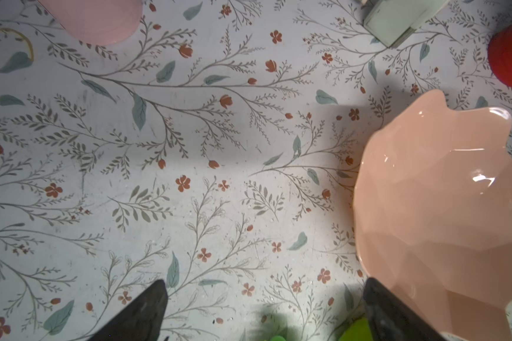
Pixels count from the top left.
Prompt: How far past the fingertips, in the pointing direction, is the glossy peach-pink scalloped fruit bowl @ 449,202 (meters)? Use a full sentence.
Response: Only counting the approach direction, the glossy peach-pink scalloped fruit bowl @ 449,202 is forward of the fingertip plane by 0.153 m.

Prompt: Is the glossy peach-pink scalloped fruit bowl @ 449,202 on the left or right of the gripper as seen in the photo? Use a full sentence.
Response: To center on the glossy peach-pink scalloped fruit bowl @ 449,202, the arm must translate right.

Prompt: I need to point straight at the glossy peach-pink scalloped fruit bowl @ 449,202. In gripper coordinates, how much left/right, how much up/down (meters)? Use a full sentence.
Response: Aligning the claw with the glossy peach-pink scalloped fruit bowl @ 449,202 in the gripper's own frame takes 0.245 m right and 0.057 m down.

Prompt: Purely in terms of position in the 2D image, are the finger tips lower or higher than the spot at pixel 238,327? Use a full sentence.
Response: The finger tips are higher in the 2D image.

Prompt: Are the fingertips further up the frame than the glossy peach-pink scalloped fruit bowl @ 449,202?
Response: No.

